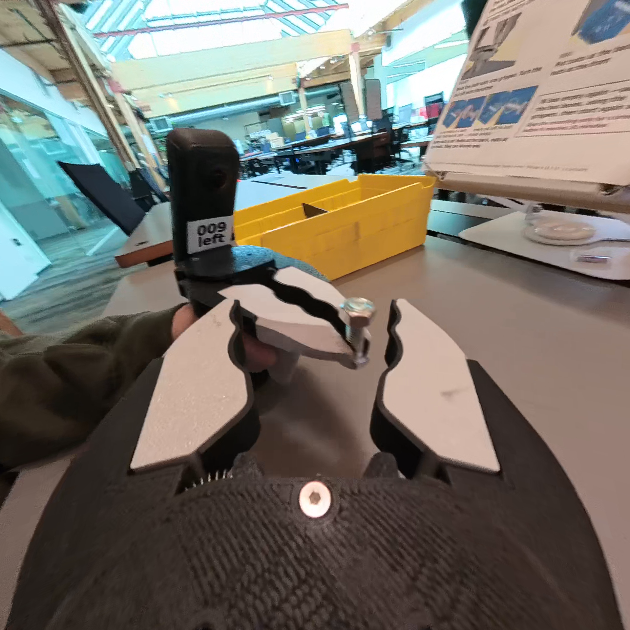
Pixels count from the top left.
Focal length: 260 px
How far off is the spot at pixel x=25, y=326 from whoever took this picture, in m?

roughly 2.475 metres

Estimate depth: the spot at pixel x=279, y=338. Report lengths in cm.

roughly 14.6 centimetres

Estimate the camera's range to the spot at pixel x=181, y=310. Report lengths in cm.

roughly 22.1 centimetres

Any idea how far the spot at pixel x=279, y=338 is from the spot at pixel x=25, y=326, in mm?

roughly 3563 millimetres

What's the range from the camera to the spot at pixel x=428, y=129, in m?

roughly 4.027 metres

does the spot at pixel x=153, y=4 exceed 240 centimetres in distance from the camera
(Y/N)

Y

